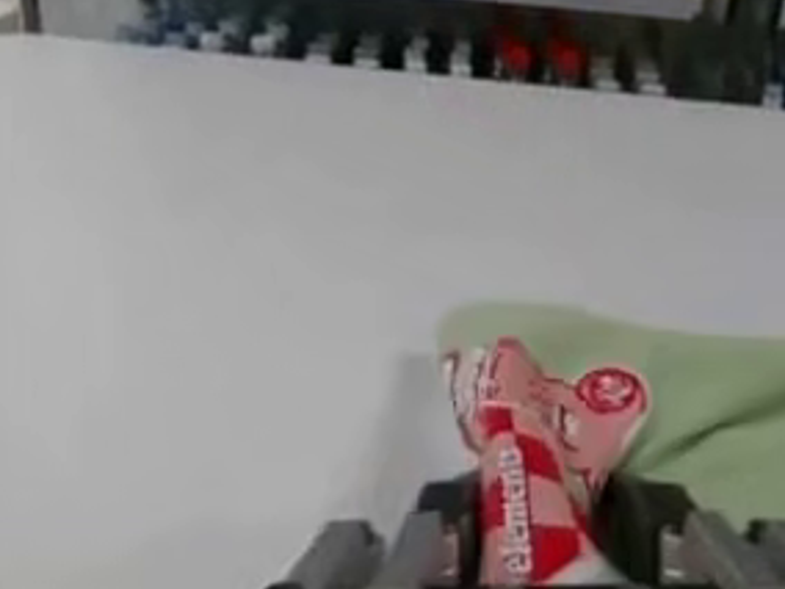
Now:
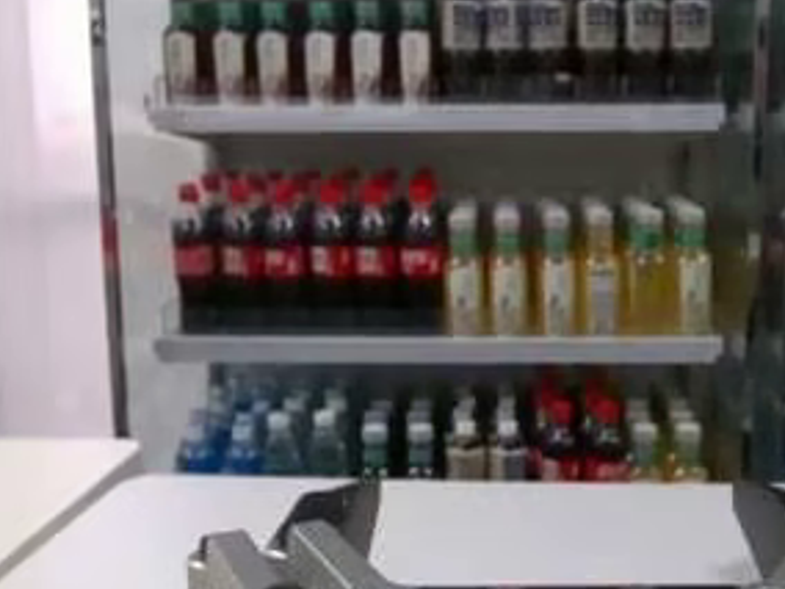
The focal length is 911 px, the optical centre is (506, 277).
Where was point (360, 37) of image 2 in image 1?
out of view
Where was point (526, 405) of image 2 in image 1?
[483, 51]
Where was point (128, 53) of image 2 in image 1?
out of view
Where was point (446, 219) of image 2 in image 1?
out of view
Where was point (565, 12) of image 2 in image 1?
out of view
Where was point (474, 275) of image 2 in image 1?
out of view
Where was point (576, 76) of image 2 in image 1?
out of view
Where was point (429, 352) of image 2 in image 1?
out of view
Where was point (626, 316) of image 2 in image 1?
out of view
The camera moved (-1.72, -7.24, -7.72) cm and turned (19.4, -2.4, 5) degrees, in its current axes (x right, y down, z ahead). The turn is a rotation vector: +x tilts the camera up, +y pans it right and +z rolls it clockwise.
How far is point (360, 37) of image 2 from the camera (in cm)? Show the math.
Same point in image 1: out of view, so can't triangulate
Estimated depth ≈ 138.0 cm
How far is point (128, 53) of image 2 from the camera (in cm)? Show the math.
Same point in image 1: out of view, so can't triangulate
Estimated depth ≈ 133.7 cm
